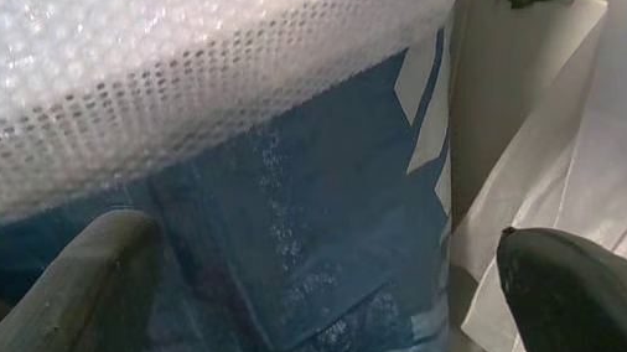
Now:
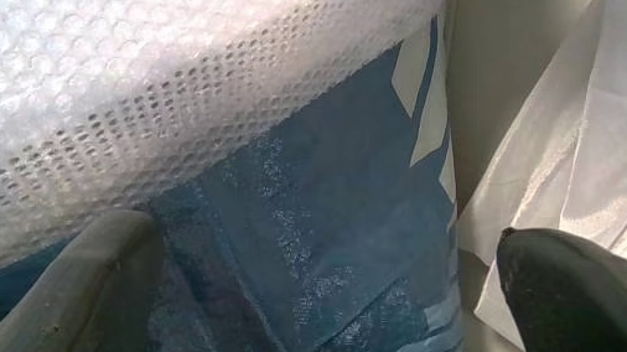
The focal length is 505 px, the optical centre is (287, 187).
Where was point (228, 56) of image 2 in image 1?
[236, 43]
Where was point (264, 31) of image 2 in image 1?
[272, 22]
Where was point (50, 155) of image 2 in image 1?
[57, 118]
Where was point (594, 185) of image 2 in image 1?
[584, 206]
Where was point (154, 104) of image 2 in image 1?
[161, 81]
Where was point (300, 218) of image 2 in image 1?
[294, 211]
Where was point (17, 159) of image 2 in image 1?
[27, 118]
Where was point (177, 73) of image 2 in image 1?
[185, 54]
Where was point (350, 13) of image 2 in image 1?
[357, 14]
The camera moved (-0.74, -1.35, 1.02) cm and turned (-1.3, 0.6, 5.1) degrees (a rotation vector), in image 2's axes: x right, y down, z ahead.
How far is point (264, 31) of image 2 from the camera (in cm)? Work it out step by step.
Match in image 1: (272, 22)
Lens distortion: small
Corrected for the turn = (272, 22) rotated by (1.3, -0.6, -5.1) degrees = (251, 11)
Shift in y = 11 - 31 = -20 px
Pixels from centre = 11 - 187 = -176 px
Depth = (focal length * move down - pixels from centre * move ahead) / shift = (505 * (-1.35) - (-176) * 1.02) / (-20) = (-681.75 - (-179.52)) / (-20) = -502.23 / (-20) = 25.1 cm
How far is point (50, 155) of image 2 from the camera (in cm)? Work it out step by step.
Match in image 1: (57, 118)
Lens distortion: small
Corrected for the turn = (57, 118) rotated by (1.3, -0.6, -5.1) degrees = (44, 127)
Shift in y = 127 - 155 = -28 px
Pixels from centre = 127 - 187 = -60 px
Depth = (focal length * move down - pixels from centre * move ahead) / shift = (505 * (-1.35) - (-60) * 1.02) / (-28) = (-681.75 - (-61.2)) / (-28) = -620.55 / (-28) = 22.2 cm
